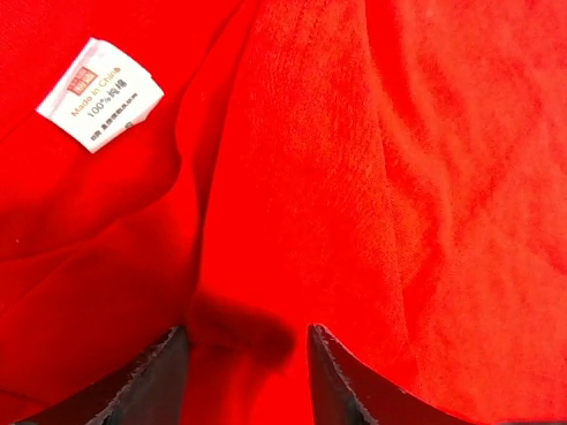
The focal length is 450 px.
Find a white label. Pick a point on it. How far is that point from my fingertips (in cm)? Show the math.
Where the fingertips would meet: pixel (247, 334), depth ~ 14.8 cm
White label: pixel (100, 93), depth ~ 10.6 cm
Ahead = object depth - fingertip depth = 10.6 - 14.8 = -4.2 cm
Right of the fingertips ~ -3.3 cm
Down from the fingertips ~ -6.4 cm
Total distance = sqrt(ahead**2 + right**2 + down**2) = sqrt((-4.2)**2 + (-3.3)**2 + (-6.4)**2) = 8.3 cm
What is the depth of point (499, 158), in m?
0.217
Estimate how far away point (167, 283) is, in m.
0.139
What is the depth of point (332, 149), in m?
0.157
